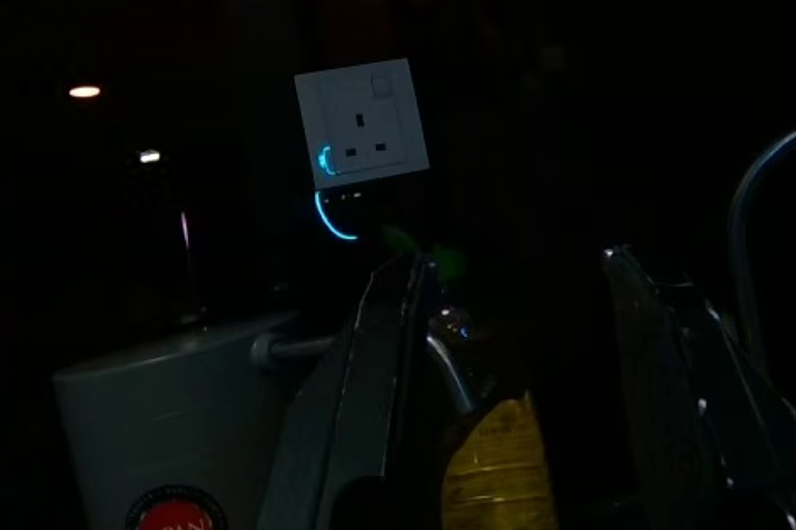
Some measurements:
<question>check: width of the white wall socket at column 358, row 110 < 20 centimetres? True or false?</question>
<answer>true</answer>
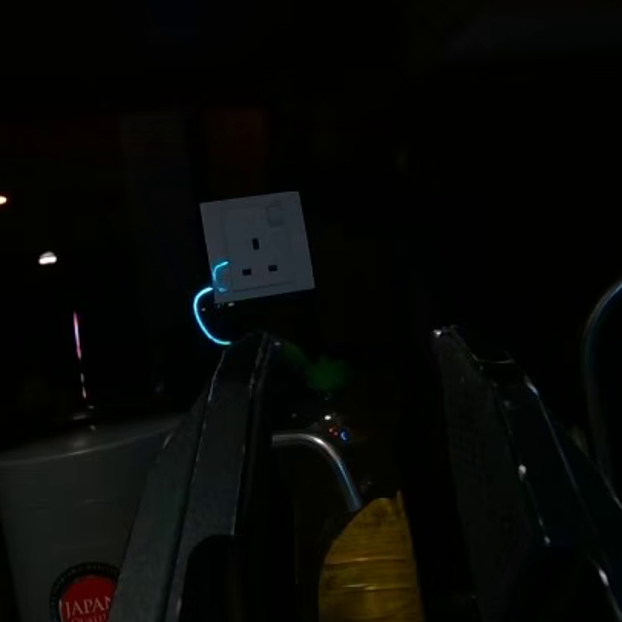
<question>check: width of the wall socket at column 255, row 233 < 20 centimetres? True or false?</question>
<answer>true</answer>
